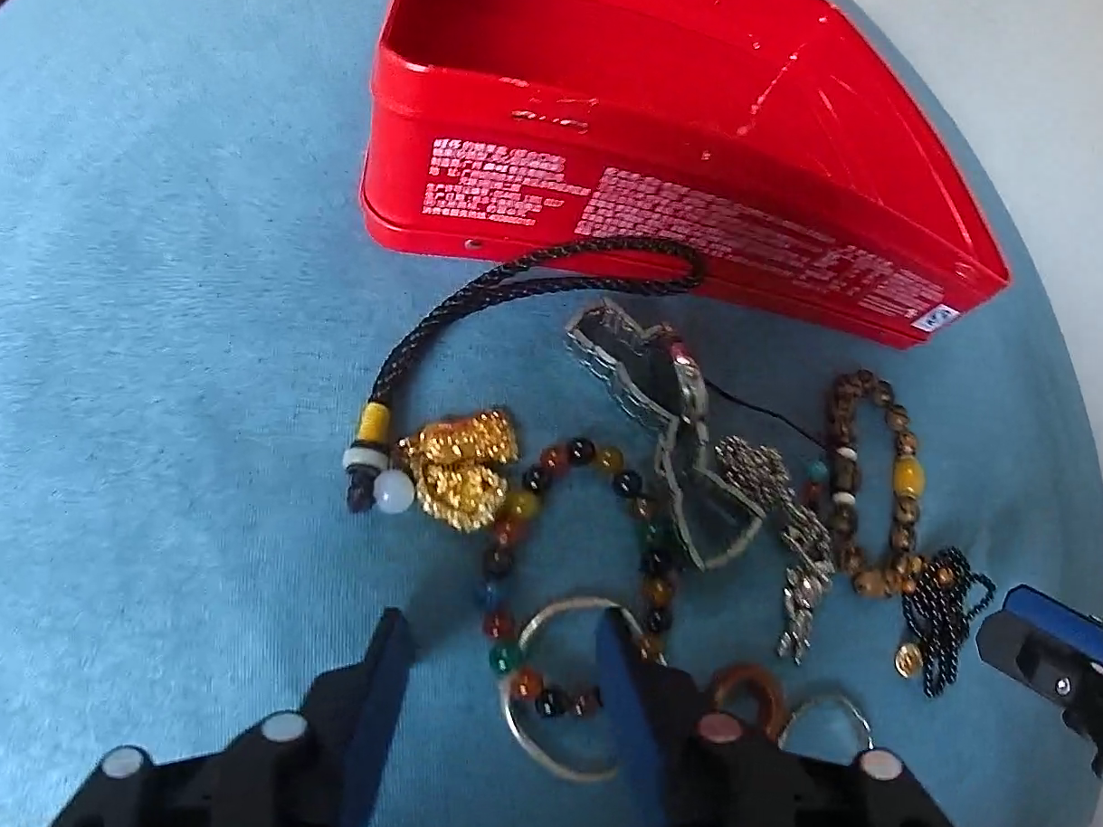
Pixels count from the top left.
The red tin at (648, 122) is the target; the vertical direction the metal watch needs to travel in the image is up.
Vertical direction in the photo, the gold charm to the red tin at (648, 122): up.
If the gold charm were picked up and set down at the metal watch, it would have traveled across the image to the right.
